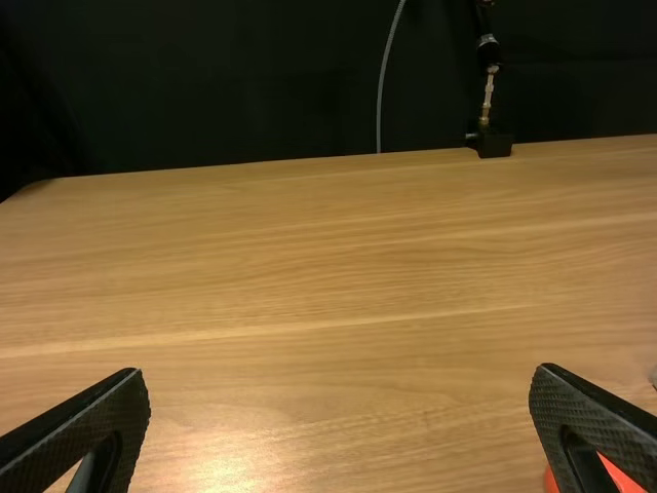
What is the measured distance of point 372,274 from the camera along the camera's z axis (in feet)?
1.179

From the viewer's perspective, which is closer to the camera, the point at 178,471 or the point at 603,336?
the point at 178,471

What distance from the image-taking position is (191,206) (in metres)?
0.484

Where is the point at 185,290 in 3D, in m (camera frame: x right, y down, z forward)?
(-0.129, 0.040, 0.352)

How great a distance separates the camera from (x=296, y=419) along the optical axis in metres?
0.244

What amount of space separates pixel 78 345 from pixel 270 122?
46.2 cm

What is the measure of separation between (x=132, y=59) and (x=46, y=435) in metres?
0.662

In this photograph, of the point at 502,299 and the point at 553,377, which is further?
the point at 502,299

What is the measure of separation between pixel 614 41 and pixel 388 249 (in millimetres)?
572

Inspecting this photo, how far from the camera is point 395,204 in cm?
46.7

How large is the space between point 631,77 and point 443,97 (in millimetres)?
321

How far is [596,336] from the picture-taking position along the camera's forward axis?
28.8 centimetres

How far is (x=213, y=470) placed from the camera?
8.65 inches

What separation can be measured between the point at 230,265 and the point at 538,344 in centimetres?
26.7

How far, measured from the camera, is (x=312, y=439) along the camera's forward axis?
233 mm

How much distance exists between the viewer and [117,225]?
45.6 centimetres

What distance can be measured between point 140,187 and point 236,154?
0.622 ft

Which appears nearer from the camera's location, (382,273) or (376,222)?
(382,273)

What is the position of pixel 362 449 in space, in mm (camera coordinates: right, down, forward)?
(17, 116, 226)

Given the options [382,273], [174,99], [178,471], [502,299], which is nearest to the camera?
[178,471]

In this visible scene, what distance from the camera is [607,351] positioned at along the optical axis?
27.6cm

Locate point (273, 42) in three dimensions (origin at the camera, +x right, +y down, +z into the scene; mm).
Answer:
(-88, -303, 599)

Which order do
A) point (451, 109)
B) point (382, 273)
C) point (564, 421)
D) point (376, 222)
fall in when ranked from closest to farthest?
point (564, 421) → point (382, 273) → point (376, 222) → point (451, 109)
